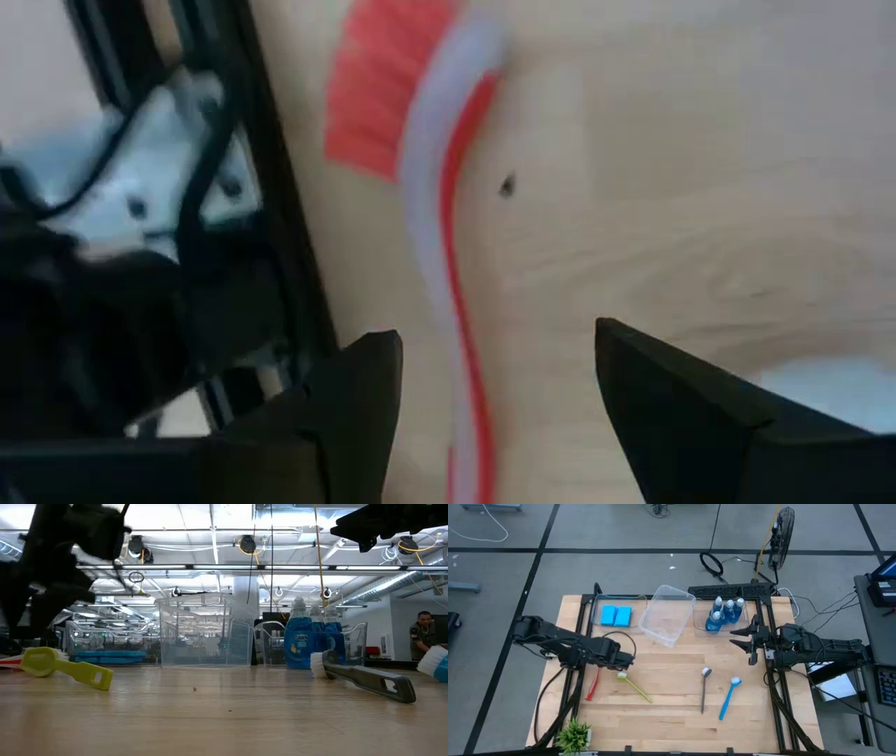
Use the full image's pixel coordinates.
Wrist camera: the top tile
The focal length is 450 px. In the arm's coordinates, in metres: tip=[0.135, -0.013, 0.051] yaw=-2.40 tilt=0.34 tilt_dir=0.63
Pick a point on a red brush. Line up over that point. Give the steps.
Red brush: at (447, 210)
Spot straight below the gripper: (540, 254)
Gap right in the picture ≈ -0.033 m
Gap up in the picture ≈ 0.016 m
Picture right, in the arm's axes = (cos(yaw), sin(yaw)) = (cos(-2.40), sin(-2.40)) = (-0.737, -0.675)
Picture up, in the arm's axes = (-sin(yaw), cos(yaw)) = (0.675, -0.737)
Move = gap right · picture right + gap up · picture up = -0.033 · (-0.737, -0.675) + 0.016 · (0.675, -0.737) = (0.035, 0.010) m
Target = tip + move = (0.135, -0.013) + (0.035, 0.010) = (0.170, -0.003) m
Length of the move = √(0.035² + 0.010²) = 0.036 m
Already lined up (within 0.02 m)? 0.036 ≥ 0.02, so no
